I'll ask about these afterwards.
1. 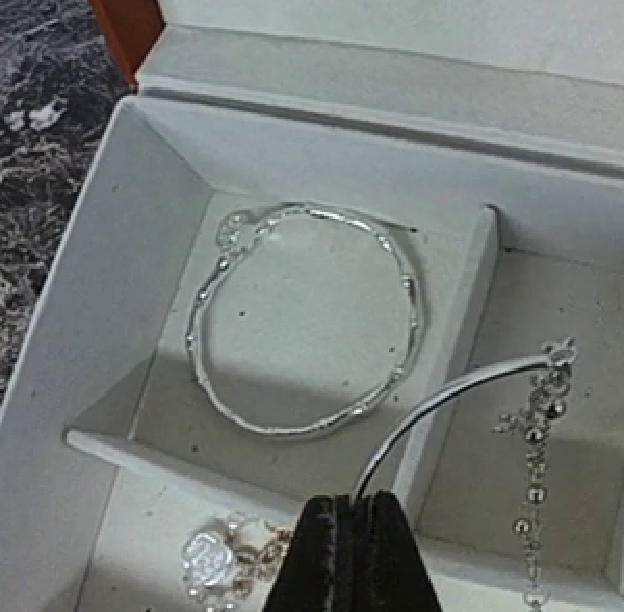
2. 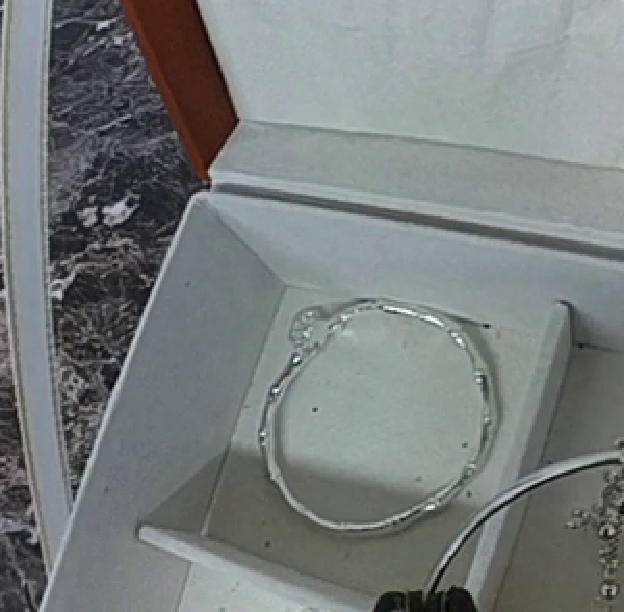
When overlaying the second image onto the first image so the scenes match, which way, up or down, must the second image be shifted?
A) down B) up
B
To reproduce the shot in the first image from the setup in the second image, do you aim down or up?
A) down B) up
A
